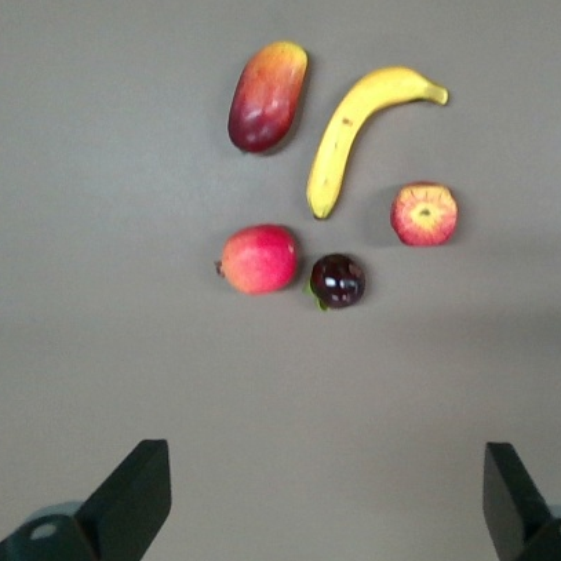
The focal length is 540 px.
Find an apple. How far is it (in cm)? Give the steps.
Position in the image: (425, 214)
Opposite edges: (392, 215), (458, 215)
Span in pixels = 458 - 392 = 66 px
Real span ≈ 6.6 cm
Depth = focal length × real span / span in pixels = 540 × 6.6 / 66 = 54.0 cm
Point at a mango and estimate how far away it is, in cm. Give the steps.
Position in the image: (269, 97)
Opposite edges: (248, 152), (285, 41)
Span in pixels = √((285 - 248)² + (152 - 41)²) = 117 px
Real span ≈ 11.9 cm
Depth = focal length × real span / span in pixels = 540 × 11.9 / 117 = 54.9 cm
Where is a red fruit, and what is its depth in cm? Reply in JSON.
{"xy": [259, 258], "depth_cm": 54.6}
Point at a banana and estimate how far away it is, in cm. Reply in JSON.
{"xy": [348, 138], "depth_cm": 55.8}
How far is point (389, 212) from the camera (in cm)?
60.0
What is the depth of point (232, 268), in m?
0.553
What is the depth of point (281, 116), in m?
0.551
